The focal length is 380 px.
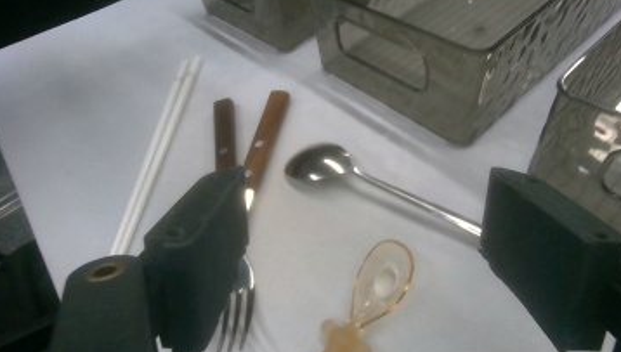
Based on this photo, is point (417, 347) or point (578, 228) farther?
point (417, 347)

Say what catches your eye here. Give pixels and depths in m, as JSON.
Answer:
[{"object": "metal spoon", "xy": [325, 167], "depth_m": 0.249}, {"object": "amber plastic spoon", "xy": [382, 278], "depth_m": 0.203}]

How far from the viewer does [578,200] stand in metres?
0.193

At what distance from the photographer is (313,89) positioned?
31.6cm

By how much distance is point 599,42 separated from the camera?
177 millimetres

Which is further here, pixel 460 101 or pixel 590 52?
pixel 460 101

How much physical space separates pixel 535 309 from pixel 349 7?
218 mm

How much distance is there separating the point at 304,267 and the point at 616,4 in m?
0.342

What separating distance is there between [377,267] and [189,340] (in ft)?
0.487

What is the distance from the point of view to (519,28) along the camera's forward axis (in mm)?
200

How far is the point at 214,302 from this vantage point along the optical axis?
80 mm

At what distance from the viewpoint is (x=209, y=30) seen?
406 millimetres

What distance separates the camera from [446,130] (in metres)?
0.248

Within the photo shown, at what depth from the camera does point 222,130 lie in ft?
0.935

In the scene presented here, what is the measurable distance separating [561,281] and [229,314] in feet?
0.556

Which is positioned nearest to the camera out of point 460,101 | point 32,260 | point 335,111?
point 460,101

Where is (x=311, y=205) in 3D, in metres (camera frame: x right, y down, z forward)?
(0.001, 0.019, 0.242)

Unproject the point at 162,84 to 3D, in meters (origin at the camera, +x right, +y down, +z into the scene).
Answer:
(-0.137, -0.086, 0.355)
